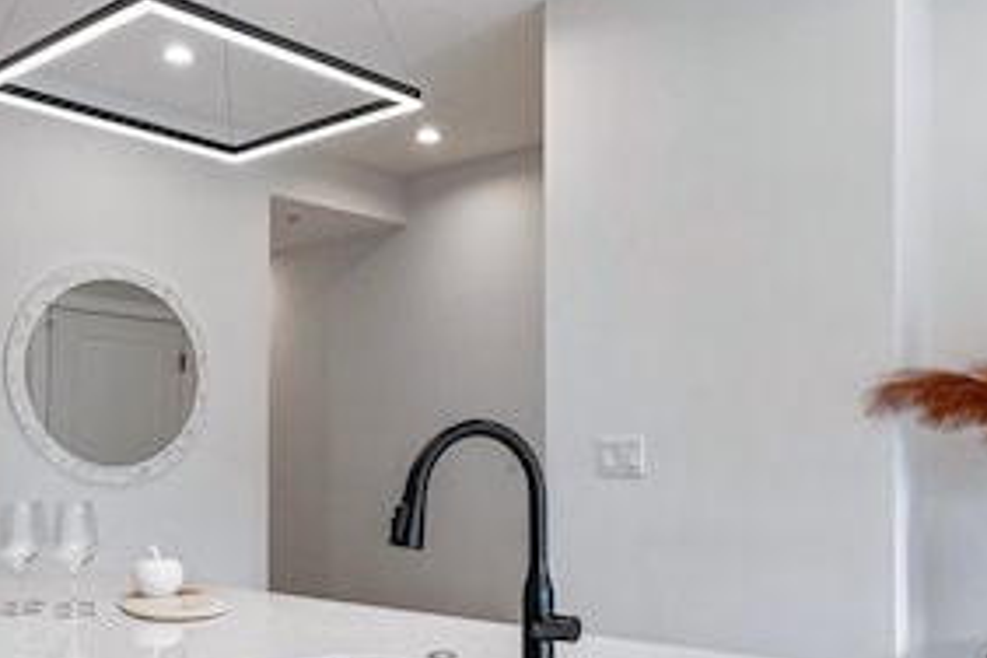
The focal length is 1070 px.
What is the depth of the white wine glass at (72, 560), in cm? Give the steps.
Endpoints: (75, 500), (75, 619)
Physical size ~ 25.8 cm
Apparent size = 619 - 500 = 119 px
Distance from the camera = focal length * physical size / apparent size = 1070 * 25.8 / 119 = 232.0 cm
